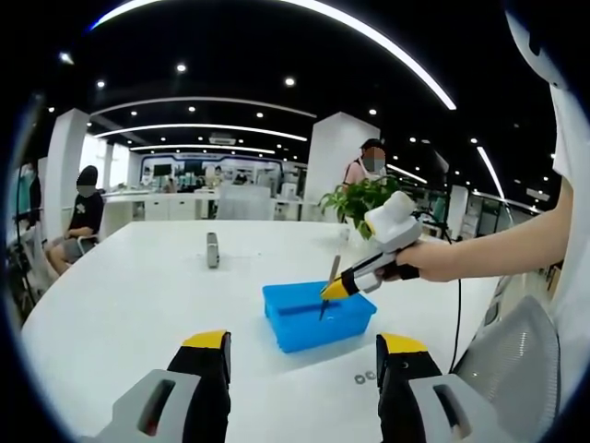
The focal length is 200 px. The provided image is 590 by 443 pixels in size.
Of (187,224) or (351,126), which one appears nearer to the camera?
(187,224)

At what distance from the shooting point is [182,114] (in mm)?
3052

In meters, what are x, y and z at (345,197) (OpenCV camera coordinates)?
(0.167, -0.179, 0.793)

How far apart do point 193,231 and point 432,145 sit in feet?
14.528

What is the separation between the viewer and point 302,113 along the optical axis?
325.3cm

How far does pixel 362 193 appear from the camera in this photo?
0.730 m

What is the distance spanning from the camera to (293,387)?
191 mm

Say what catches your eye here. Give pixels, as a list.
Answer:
- container (315, 320)

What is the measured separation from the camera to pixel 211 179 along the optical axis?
14.384ft

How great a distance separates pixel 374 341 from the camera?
0.285 m

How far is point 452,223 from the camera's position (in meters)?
3.952

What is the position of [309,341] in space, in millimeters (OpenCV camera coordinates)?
(5, 146, 254)

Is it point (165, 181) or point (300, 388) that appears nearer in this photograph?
point (300, 388)

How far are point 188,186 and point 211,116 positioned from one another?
185.4cm

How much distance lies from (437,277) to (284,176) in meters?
4.889

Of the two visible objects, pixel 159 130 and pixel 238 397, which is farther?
pixel 159 130

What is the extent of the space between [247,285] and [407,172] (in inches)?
190.21

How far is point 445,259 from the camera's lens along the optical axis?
0.703 ft
